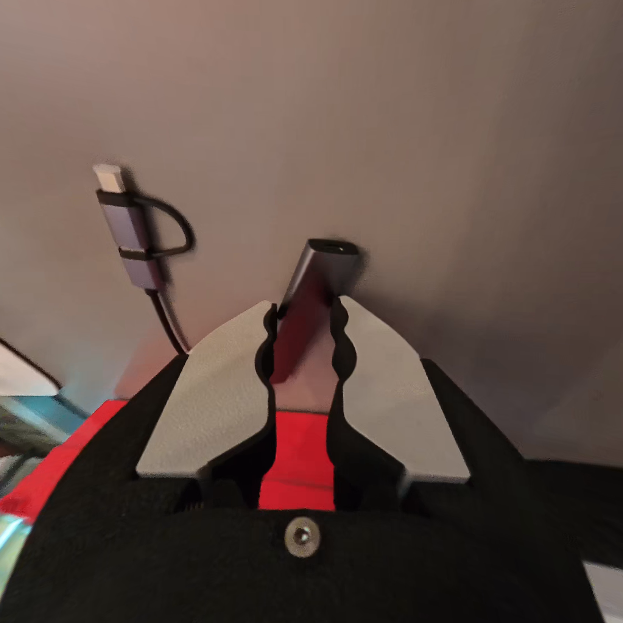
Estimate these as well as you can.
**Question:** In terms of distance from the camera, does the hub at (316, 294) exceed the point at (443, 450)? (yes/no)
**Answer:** yes

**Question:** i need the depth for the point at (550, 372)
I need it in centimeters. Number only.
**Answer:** 14.3

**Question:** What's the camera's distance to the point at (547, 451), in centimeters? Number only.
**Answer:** 18.4

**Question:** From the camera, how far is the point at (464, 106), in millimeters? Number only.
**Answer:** 88

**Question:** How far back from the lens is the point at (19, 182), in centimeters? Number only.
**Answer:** 14.3

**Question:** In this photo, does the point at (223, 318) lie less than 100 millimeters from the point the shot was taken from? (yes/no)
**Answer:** no

